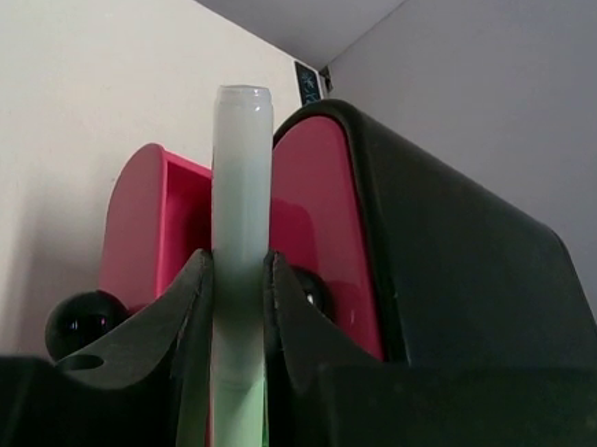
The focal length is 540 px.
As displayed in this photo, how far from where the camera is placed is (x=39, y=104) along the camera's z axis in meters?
0.330

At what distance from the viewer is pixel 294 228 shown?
0.720ft

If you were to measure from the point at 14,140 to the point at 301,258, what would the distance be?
0.205 meters

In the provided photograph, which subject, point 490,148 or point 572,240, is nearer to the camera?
point 572,240

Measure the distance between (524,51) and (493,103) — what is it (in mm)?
52

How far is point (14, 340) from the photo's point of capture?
0.261 metres

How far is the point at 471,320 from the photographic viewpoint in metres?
0.207

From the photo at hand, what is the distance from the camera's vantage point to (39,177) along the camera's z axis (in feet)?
1.011

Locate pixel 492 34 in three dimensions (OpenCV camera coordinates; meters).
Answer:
(0.183, -0.179, 0.513)

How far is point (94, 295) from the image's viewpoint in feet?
0.644

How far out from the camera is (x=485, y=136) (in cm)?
49.1

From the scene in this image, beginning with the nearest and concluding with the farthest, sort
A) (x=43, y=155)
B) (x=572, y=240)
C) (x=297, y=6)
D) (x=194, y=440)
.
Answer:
(x=194, y=440) → (x=43, y=155) → (x=572, y=240) → (x=297, y=6)

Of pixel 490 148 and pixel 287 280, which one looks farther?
pixel 490 148

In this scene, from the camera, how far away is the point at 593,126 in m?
0.422

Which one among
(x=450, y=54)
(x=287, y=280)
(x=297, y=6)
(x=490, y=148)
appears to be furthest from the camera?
(x=297, y=6)

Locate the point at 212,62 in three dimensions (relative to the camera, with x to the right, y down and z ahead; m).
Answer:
(-0.079, -0.148, 0.484)

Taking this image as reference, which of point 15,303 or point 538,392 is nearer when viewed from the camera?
point 538,392

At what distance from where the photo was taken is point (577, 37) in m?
0.449

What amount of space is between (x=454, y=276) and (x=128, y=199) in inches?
5.59

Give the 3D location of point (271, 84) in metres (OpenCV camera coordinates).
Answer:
(-0.028, -0.141, 0.539)

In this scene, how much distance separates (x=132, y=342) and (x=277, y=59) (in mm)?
523

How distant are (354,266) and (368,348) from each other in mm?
29

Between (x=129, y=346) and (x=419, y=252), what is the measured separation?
0.453ft
